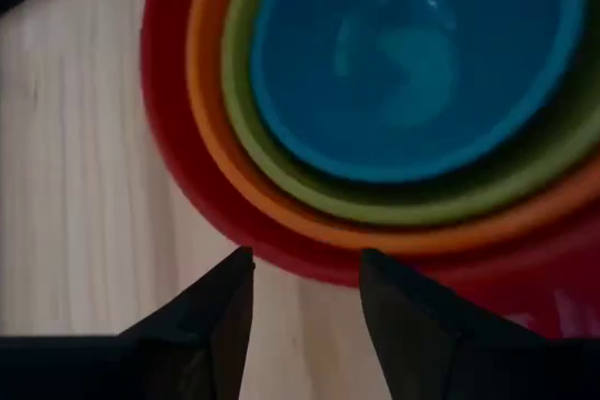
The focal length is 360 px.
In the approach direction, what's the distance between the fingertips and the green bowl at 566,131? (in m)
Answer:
0.040 m
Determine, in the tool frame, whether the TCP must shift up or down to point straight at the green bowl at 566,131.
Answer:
Up
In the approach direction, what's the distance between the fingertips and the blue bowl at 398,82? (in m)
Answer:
0.121 m
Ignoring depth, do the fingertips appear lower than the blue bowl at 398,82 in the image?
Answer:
Yes
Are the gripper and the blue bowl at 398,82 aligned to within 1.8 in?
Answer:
No
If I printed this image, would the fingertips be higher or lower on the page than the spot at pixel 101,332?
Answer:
Higher
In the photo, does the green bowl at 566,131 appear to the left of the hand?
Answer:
No
